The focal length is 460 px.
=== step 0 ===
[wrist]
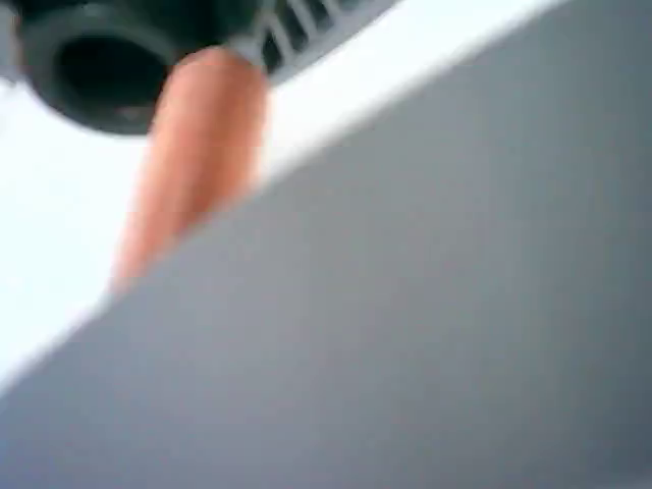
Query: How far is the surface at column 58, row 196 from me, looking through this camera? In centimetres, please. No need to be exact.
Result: 37 cm
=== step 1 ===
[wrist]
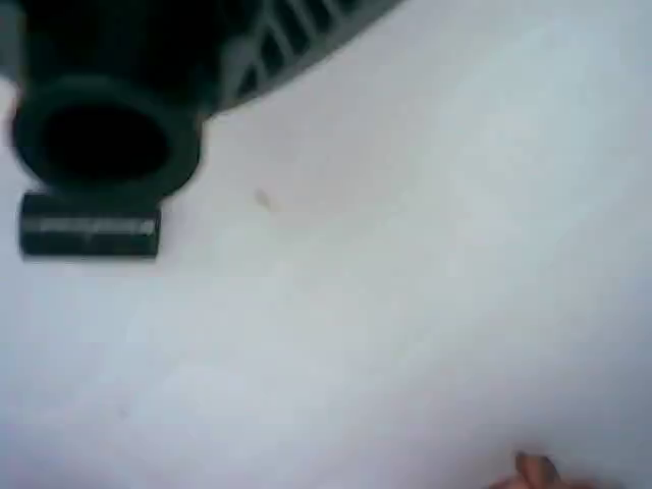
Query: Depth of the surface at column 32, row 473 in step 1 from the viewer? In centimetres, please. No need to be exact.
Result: 21 cm
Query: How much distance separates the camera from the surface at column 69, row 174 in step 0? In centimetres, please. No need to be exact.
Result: 39 cm
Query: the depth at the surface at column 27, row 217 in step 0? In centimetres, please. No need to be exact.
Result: 35 cm
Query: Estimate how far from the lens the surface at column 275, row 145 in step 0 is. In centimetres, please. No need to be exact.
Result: 32 cm
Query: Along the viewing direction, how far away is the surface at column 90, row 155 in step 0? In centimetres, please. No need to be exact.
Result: 40 cm
